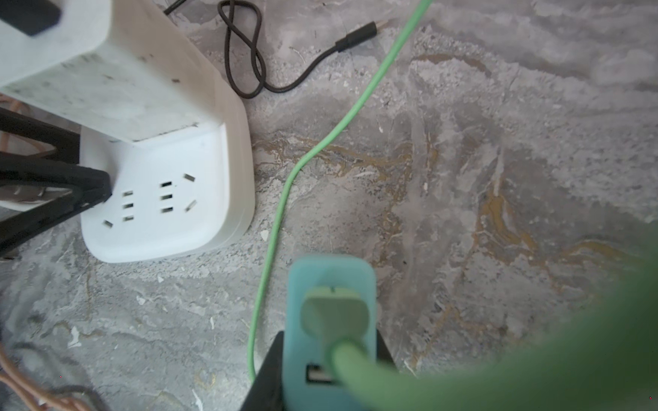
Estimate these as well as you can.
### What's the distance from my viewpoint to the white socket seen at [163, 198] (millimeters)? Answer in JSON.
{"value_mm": 126}

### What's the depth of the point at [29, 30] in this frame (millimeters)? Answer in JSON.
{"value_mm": 71}

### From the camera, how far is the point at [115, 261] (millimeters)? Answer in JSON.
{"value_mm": 132}

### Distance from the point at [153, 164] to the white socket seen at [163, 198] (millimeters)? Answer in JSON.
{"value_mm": 19}

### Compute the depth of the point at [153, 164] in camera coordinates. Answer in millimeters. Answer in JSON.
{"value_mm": 129}

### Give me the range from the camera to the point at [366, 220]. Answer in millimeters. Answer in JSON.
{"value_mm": 137}

